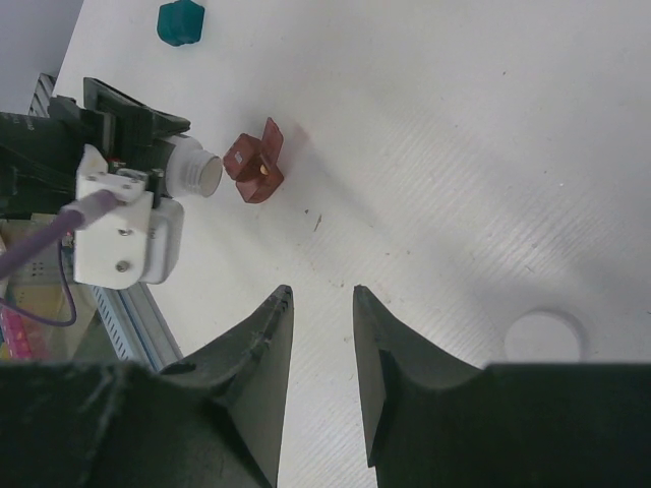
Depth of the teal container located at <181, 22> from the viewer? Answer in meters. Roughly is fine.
~0.43 meters
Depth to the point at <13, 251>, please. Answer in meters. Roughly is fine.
~0.13 meters
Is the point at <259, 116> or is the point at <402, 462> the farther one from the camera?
the point at <259, 116>
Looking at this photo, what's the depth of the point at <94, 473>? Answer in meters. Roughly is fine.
~0.03 meters
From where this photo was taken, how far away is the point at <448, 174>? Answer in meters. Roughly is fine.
~0.27 meters
